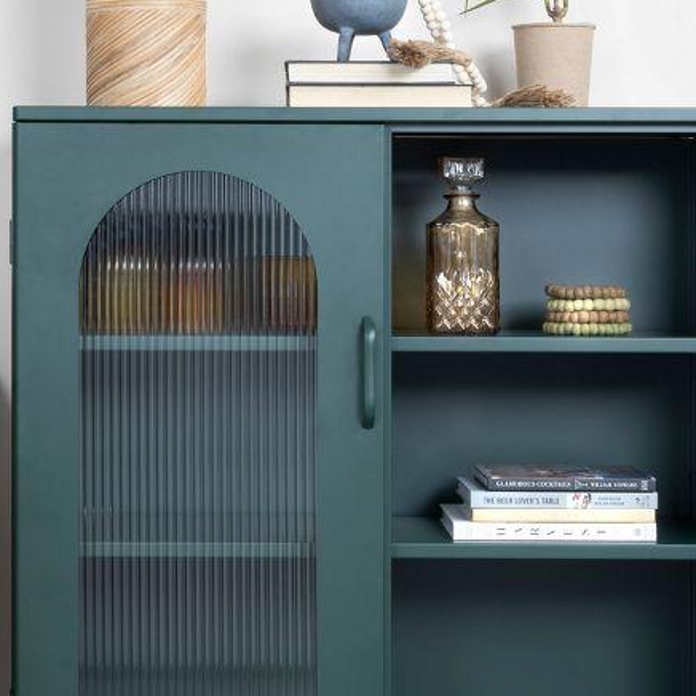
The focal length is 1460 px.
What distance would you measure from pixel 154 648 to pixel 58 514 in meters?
0.23

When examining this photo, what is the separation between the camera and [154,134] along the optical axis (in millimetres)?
2024

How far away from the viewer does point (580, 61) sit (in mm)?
2278

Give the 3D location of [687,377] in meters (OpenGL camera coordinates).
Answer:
(0.55, -0.05, -2.40)

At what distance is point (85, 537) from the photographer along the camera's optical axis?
2043 millimetres

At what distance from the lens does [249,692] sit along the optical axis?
6.77 ft

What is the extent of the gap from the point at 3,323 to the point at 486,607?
94 cm

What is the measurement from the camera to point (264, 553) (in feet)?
6.75

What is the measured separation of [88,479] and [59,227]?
0.36 metres

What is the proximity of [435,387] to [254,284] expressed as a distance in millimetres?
473

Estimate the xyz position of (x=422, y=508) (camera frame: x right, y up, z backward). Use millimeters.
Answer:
(122, -265, -2409)

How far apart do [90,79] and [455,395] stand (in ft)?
2.53

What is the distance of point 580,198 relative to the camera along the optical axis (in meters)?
2.40

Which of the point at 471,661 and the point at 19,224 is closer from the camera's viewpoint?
the point at 19,224

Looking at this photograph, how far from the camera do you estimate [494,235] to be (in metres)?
2.24

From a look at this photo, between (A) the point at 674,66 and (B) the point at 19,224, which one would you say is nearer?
(B) the point at 19,224

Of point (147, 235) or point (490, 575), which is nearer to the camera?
point (147, 235)

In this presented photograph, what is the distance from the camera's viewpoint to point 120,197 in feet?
6.64

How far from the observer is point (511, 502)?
7.05ft

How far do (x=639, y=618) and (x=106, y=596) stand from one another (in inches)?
35.7

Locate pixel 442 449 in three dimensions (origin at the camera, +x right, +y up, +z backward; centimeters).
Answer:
(16, -17, -241)
